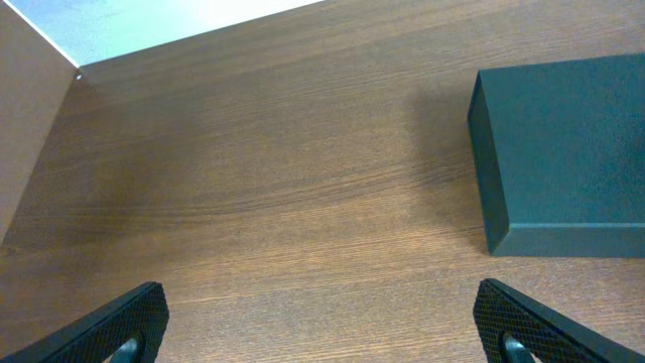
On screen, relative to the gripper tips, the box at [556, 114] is higher.
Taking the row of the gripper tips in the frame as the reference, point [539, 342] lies below it.
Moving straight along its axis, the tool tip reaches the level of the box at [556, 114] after 233 millimeters.
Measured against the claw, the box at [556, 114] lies right.
